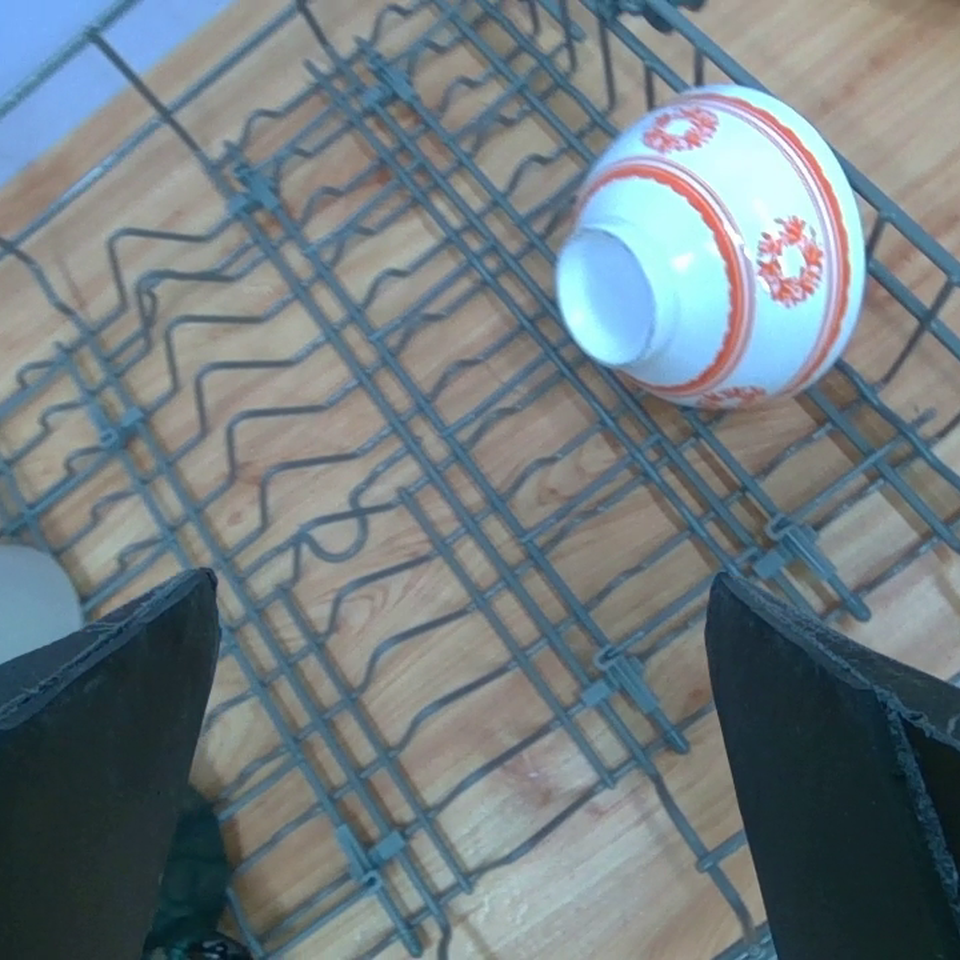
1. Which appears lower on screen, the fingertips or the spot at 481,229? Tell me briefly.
In the photo, the fingertips appear lower than the spot at 481,229.
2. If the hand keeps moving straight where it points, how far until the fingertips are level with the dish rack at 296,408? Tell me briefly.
Around 194 mm forward.
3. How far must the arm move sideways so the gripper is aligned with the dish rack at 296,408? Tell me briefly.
Probably 77 mm to the left.
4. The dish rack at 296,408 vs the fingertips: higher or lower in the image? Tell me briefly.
In the image, the dish rack at 296,408 appears higher than the fingertips.
